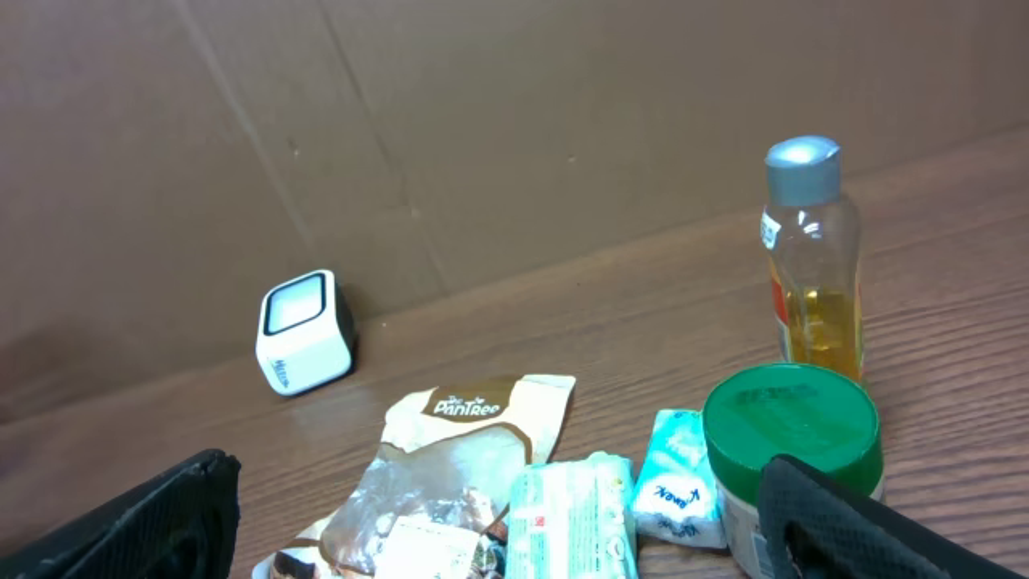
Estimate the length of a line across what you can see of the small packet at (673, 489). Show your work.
True span ≈ 7.8 cm
Edge pixels: (662, 411), (681, 545)
Apparent span = √((681 - 662)² + (545 - 411)²) = 135 px
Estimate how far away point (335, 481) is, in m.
0.407
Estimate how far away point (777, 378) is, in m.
0.229
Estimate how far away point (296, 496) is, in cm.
40.7
